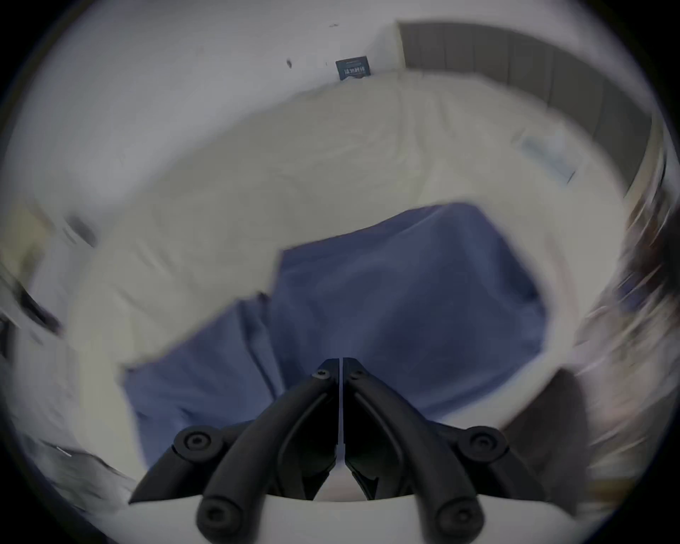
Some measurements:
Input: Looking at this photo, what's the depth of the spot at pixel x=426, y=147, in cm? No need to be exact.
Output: 31
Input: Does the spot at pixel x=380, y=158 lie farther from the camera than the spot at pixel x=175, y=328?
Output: yes
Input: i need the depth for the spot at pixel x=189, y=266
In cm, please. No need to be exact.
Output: 20
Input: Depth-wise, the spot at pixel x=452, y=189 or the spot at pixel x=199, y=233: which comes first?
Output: spot at pixel x=199, y=233
